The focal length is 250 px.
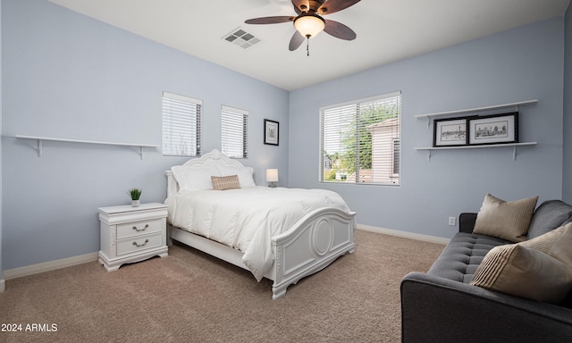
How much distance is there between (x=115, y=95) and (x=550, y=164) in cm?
518

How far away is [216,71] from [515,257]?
14.0ft

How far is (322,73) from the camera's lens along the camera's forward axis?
445 cm

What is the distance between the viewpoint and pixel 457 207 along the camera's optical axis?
3.41m

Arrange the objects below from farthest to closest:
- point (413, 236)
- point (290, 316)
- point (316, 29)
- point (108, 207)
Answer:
1. point (413, 236)
2. point (108, 207)
3. point (316, 29)
4. point (290, 316)

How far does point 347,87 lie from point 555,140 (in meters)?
2.86

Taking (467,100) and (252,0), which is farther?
(467,100)

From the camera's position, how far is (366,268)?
2.63m

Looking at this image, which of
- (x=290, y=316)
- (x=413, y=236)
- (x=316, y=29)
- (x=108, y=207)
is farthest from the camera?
(x=413, y=236)

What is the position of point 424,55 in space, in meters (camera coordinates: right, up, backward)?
(2.07, 1.72, -3.67)

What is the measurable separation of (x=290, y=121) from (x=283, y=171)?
3.60 feet

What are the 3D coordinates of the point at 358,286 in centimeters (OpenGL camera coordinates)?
(66, -104, -224)

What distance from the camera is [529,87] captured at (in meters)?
2.93

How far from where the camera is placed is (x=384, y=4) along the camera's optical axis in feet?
8.39

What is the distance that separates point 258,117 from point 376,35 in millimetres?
2470

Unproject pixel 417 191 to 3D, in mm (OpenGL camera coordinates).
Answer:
(2005, -306, -3752)

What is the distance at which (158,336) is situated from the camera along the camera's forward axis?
157cm

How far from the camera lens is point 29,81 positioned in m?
2.46

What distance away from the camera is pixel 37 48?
8.21 feet

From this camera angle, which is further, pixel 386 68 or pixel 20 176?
pixel 386 68

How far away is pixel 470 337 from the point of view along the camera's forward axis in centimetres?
91

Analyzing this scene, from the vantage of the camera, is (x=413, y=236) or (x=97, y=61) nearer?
(x=97, y=61)

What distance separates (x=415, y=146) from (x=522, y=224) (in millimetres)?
1955
